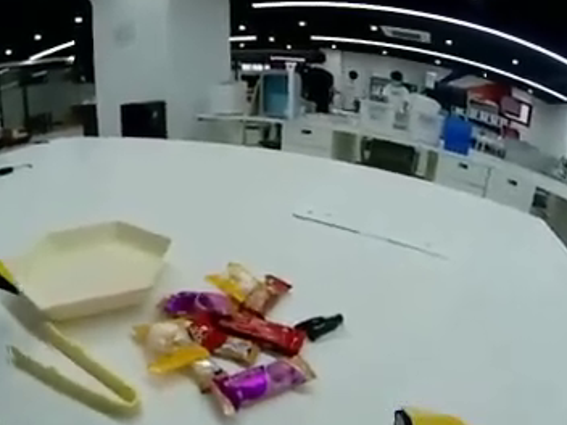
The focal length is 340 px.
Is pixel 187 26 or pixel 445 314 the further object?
pixel 187 26

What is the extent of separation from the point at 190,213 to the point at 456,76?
23.426 feet

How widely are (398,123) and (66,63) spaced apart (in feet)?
19.058

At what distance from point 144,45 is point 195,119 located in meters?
0.887

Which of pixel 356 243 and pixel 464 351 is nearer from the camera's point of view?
pixel 464 351

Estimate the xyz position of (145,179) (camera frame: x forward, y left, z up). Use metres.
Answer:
(0.815, 0.344, 0.091)

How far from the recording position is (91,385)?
0.727 ft

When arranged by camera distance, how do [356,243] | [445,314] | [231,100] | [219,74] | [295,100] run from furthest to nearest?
[219,74] → [231,100] → [295,100] → [356,243] → [445,314]

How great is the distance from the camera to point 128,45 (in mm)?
2757

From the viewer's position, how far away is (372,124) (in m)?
2.433

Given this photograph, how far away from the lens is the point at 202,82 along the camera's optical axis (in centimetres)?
313.2

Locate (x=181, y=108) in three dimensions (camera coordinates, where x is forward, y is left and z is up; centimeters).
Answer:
(293.7, 88.5, 97.8)

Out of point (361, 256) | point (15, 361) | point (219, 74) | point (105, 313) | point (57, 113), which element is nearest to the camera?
point (15, 361)

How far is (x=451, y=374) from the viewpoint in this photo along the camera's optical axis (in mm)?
288

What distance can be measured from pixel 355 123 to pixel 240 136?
147.6cm

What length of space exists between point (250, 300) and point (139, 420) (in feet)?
0.565

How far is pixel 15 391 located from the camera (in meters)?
0.191

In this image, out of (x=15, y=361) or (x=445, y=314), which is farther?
(x=445, y=314)

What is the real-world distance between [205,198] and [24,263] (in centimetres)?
40.0

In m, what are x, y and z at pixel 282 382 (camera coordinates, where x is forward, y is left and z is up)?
(0.248, -0.004, -0.134)

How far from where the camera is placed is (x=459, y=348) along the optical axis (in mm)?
327

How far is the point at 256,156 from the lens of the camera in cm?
113.6

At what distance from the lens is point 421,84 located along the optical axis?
20.675 ft
